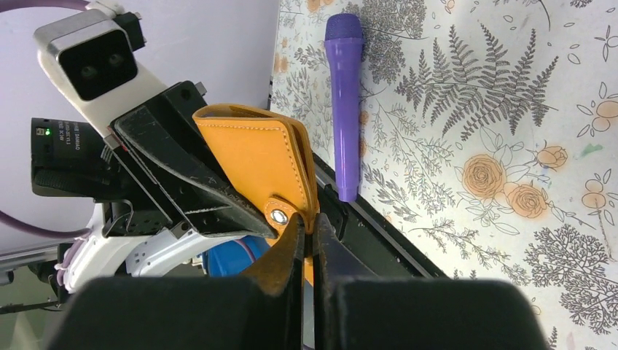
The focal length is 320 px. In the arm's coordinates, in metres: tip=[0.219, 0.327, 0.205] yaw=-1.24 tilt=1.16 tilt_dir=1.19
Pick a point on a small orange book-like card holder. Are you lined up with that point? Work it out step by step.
Small orange book-like card holder: pixel (258, 144)
Where the gripper would land if lowered vertically: (533, 171)
Gap right in the image ~ -0.015 m
Gap up in the image ~ 0.035 m
Image right, in the arm's axes = (cos(yaw), sin(yaw)) = (cos(-1.24), sin(-1.24)) = (0.325, -0.946)
Image up, in the arm's axes = (-sin(yaw), cos(yaw)) = (0.946, 0.325)
Move = gap right * image right + gap up * image up = -0.015 * (0.325, -0.946) + 0.035 * (0.946, 0.325) = (0.028, 0.026) m
Goal = tip + move = (0.219, 0.327) + (0.028, 0.026) = (0.247, 0.353) m
Length of the move = sqrt(0.028**2 + 0.026**2) = 0.038 m
Lined up (within 0.02 m)? 0.038 >= 0.02, so no
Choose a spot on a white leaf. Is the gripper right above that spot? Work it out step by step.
White leaf: pixel (505, 227)
Where the gripper would land if lowered vertically: (533, 171)
Gap right in the image ~ -0.016 m
Gap up in the image ~ -0.052 m
Image right, in the arm's axes = (cos(yaw), sin(yaw)) = (cos(-1.24), sin(-1.24)) = (0.325, -0.946)
Image up, in the arm's axes = (-sin(yaw), cos(yaw)) = (0.946, 0.325)
Move = gap right * image right + gap up * image up = -0.016 * (0.325, -0.946) + (-0.052) * (0.946, 0.325) = (-0.054, -0.002) m
Goal = tip + move = (0.219, 0.327) + (-0.054, -0.002) = (0.165, 0.325) m
Length of the move = sqrt((-0.054)**2 + (-0.002)**2) = 0.054 m
Lined up (within 0.02 m)? 0.054 >= 0.02, so no
